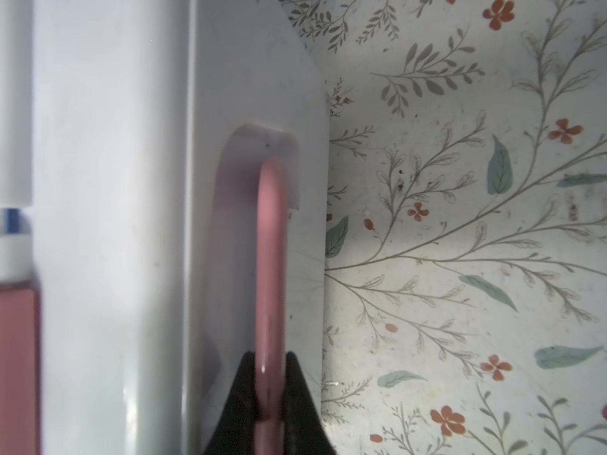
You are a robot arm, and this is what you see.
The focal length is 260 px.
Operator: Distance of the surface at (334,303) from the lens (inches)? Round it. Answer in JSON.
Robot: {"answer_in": 8}
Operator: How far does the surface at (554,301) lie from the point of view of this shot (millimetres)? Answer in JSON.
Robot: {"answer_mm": 174}
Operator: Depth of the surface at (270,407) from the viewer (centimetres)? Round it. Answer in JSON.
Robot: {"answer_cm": 7}
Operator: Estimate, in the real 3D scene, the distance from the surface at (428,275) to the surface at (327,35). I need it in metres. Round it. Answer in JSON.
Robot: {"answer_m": 0.18}
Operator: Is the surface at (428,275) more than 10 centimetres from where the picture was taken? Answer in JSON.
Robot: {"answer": true}
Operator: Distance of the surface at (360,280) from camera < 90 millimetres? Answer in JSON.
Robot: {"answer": false}
